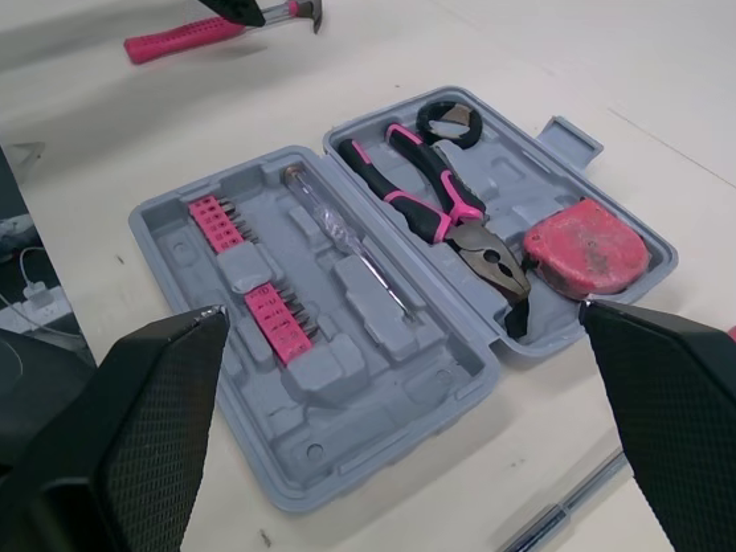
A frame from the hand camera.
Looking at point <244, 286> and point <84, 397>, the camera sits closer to point <84, 397>.
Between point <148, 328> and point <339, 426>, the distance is 16.6 cm.
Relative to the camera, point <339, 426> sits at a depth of 23.5 cm.
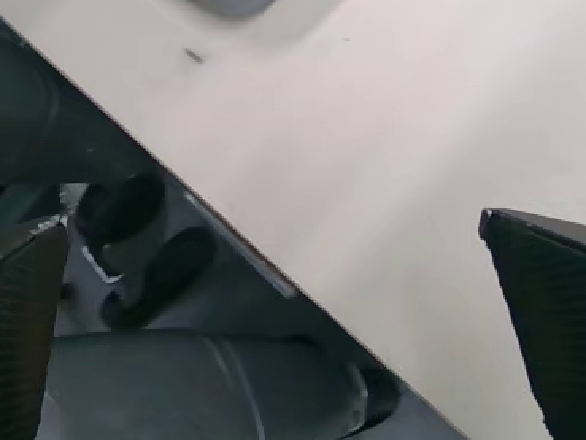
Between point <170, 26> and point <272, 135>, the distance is 5.1 cm.
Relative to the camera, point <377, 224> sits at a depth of 16.9 cm.
